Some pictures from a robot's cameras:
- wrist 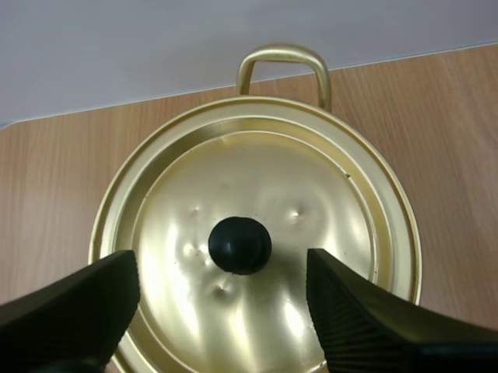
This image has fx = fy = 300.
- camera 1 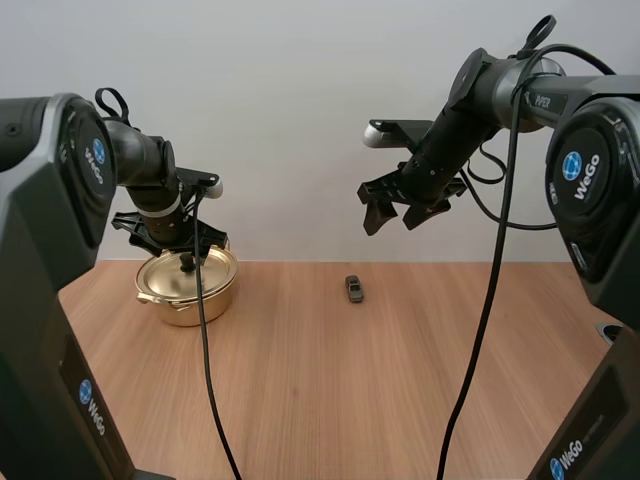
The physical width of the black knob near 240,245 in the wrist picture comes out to 30 mm.
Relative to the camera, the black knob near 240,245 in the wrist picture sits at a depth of 131 mm.
